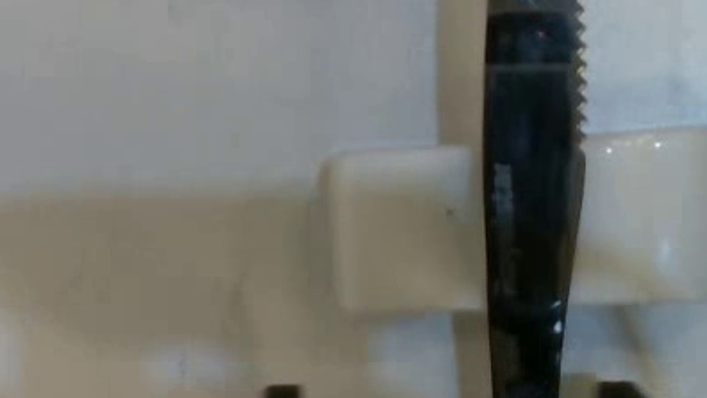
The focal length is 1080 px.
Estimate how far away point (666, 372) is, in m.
0.213
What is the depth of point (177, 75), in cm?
22.1
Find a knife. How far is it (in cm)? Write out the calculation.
Location: (532, 56)
Edge pixels: (486, 215), (579, 215)
Size in pixels = 579 − 486 = 93 px
Physical size ≈ 1.6 cm
Distance = focal length × physical size / size in pixels = 1080 × 1.6 / 93 = 18.6 cm
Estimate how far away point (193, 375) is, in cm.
22.4
